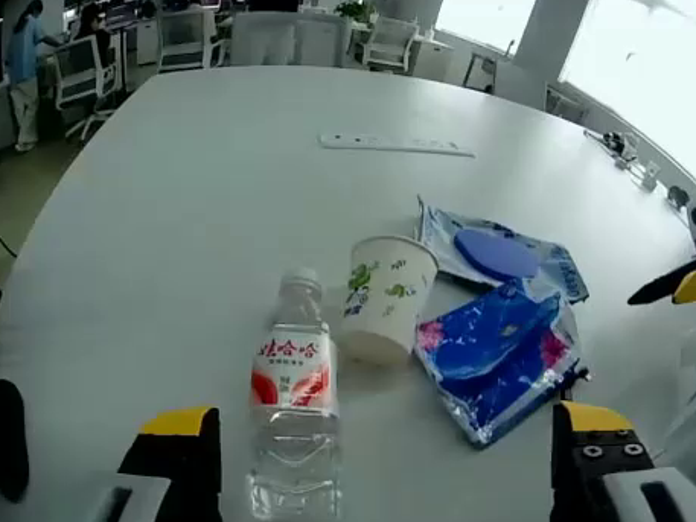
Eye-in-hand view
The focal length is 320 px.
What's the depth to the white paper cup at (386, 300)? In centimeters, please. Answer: The depth is 21.2cm.
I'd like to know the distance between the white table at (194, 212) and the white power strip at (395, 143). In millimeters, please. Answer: Close to 351mm.
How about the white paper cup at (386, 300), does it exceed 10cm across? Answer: No
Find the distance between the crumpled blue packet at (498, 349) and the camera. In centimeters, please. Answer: I'd say 22.9cm.
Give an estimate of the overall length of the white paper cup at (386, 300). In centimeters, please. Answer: Around 9.5cm long.
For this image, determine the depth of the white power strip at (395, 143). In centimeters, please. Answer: Roughly 52.6cm.
